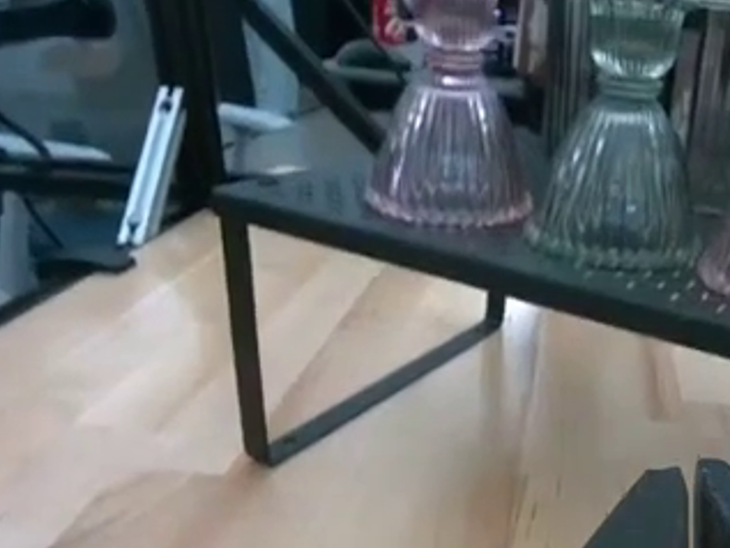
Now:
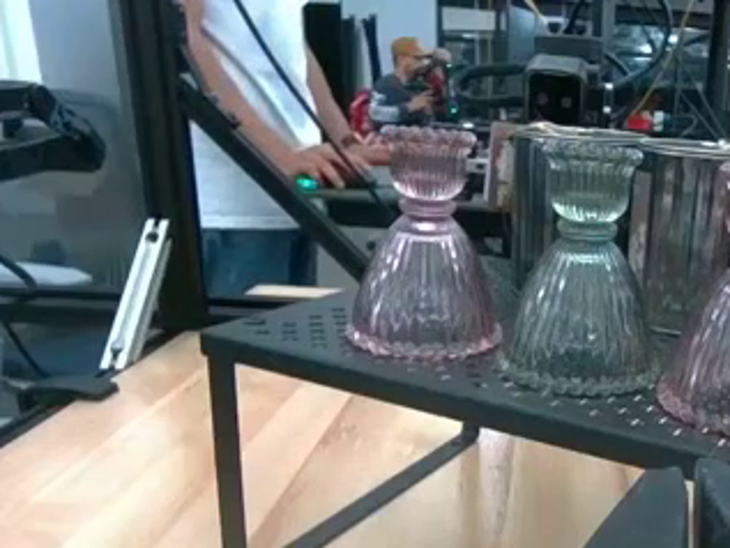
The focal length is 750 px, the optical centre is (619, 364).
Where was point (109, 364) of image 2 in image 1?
[127, 238]
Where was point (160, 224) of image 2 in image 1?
[173, 93]
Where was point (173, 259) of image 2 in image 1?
[189, 130]
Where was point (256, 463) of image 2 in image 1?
[276, 341]
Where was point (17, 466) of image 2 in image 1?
[35, 334]
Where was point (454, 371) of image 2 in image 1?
[481, 239]
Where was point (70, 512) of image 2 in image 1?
[89, 381]
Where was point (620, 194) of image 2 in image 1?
[667, 46]
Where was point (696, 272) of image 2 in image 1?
out of view
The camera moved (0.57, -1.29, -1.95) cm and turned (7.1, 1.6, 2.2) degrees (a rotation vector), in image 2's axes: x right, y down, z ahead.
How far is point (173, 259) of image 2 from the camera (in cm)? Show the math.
In image 1: (189, 130)
Lens distortion: small
With the camera's turn undone = (189, 130) rotated by (-7.1, -1.6, -2.2) degrees = (167, 242)
Shift in y = 242 - 259 = -17 px
Pixels from centre = 242 - 364 = -122 px
Depth = (focal length * move down - pixels from centre * move ahead) / shift = (750 * (-1.29) - (-122) * (-1.95)) / (-17) = (-967.5 - 237.9) / (-17) = -1205.4 / (-17) = 70.9 cm
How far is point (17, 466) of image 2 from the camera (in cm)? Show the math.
In image 1: (35, 334)
Lens distortion: too large to triangulate
Depth ≈ 47.0 cm
